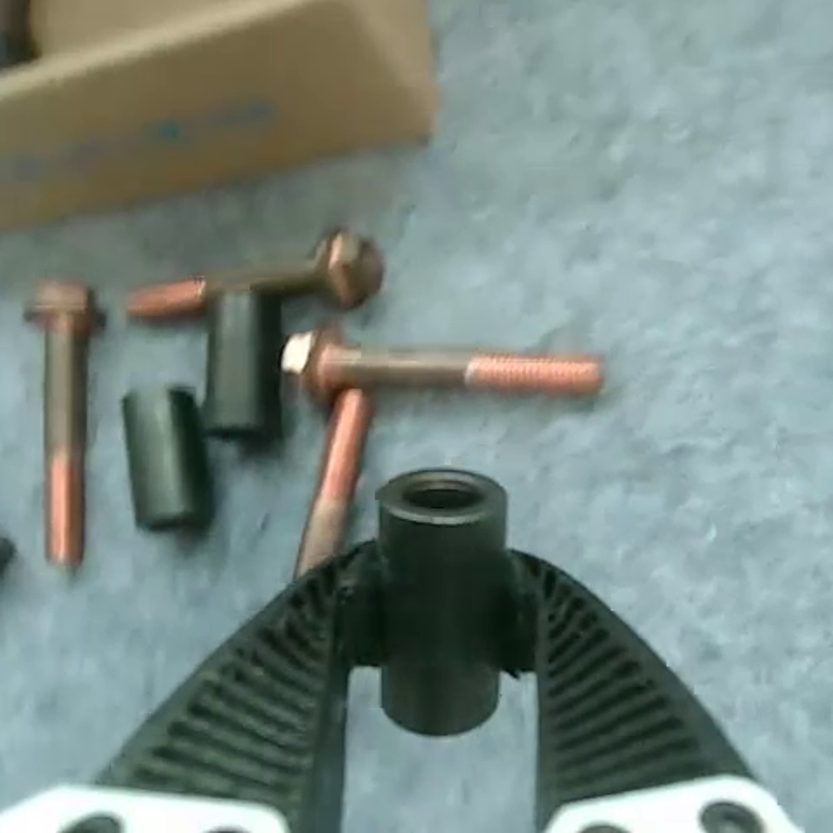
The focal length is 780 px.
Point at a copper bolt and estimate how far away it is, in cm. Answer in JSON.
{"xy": [65, 311], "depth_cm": 21.3}
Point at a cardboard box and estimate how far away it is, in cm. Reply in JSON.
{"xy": [150, 96], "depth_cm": 18.3}
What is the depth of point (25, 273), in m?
0.24
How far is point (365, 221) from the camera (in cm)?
20.7
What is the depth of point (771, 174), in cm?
17.9
